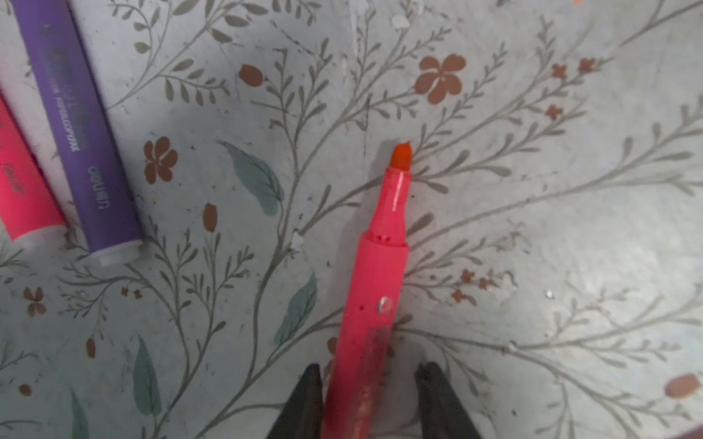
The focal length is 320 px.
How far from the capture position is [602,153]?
79 millimetres

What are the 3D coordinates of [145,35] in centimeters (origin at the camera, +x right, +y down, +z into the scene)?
(-7.6, -6.4, 11.8)

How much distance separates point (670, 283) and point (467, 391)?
0.200 feet

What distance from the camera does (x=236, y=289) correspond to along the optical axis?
0.119 meters

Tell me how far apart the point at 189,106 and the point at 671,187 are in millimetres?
148

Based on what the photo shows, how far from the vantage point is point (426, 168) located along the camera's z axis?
0.306 ft

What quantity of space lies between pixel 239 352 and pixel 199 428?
0.037 meters

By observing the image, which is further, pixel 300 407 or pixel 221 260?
pixel 221 260

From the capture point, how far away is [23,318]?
156mm

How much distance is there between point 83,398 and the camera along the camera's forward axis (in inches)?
5.89

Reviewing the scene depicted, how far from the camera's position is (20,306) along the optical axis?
0.509ft

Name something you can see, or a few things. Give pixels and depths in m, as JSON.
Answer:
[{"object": "uncapped pink pen", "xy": [375, 291], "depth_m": 0.087}]

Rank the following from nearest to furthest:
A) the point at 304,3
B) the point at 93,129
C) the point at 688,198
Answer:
the point at 688,198, the point at 304,3, the point at 93,129

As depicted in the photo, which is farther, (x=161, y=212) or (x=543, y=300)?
(x=161, y=212)

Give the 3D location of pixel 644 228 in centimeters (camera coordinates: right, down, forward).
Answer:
(7.7, 0.2, 7.8)

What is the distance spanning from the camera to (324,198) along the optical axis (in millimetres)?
104

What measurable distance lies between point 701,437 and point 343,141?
0.122 meters

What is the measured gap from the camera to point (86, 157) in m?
0.117
